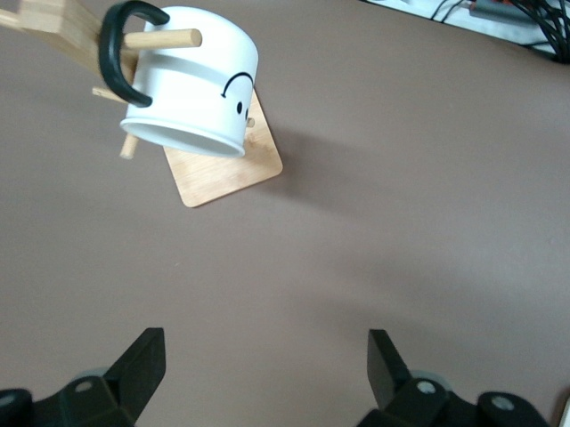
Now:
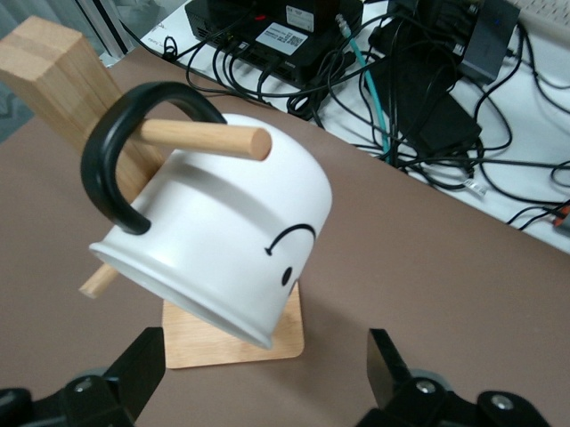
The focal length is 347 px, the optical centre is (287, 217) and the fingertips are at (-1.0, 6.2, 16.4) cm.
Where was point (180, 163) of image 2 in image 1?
[151, 54]
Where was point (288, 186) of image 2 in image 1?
[222, 51]
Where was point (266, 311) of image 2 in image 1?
[232, 129]
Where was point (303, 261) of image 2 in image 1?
[248, 96]
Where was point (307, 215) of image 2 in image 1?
[241, 66]
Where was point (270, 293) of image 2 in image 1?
[232, 119]
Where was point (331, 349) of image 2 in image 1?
[303, 161]
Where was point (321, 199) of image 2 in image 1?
[248, 52]
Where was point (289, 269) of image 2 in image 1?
[239, 103]
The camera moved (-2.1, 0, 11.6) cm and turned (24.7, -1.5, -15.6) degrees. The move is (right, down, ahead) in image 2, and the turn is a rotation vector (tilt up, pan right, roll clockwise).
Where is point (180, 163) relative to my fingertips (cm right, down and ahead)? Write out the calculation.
Match in image 1: (151, 54)
Lens distortion: small, but there's too little parallax to triangulate reliably
Depth by eye ≈ 14.6 cm
Right of the camera = (x − centre x) × depth ÷ focal length = (180 − 287) × 14.6 ÷ 347 = -4.5 cm
Down from the camera = (y − centre y) × depth ÷ focal length = (163 − 217) × 14.6 ÷ 347 = -2.3 cm
Offset = (right, down, depth) − fingertips = (-4.5, -2.3, 14.6) − (-1.0, 6.2, 16.4) = (-3.5, -8.5, -1.8) cm
Would the fingertips close on that exact spot? no
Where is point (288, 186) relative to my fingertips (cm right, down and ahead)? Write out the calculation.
Match in image 1: (222, 51)
Lens distortion: small
Corrected for the turn = (222, 51) rotated by (-24.7, 1.5, 15.6) degrees = (261, 202)
Disparity in x = 261 − 288 = -27 px
Pixels from centre = 261 − 287 = -26 px
Depth = (focal length × move right − pixels from centre × move ahead) ÷ disparity = (347 × (-2.1) − (-26) × 11.6) ÷ (-27) = (-728.7 − (-301.6)) ÷ (-27) = -427.1 ÷ (-27) = 15.8 cm
Right of the camera = (x − centre x) × depth ÷ focal length = (288 − 287) × 15.8 ÷ 347 = 0.0 cm
Down from the camera = (y − centre y) × depth ÷ focal length = (186 − 217) × 15.8 ÷ 347 = -1.4 cm
Offset = (right, down, depth) − fingertips = (0.0, -1.4, 15.8) − (-1.0, 6.2, 16.4) = (1.0, -7.6, -0.6) cm
Would the fingertips close on that exact spot? no
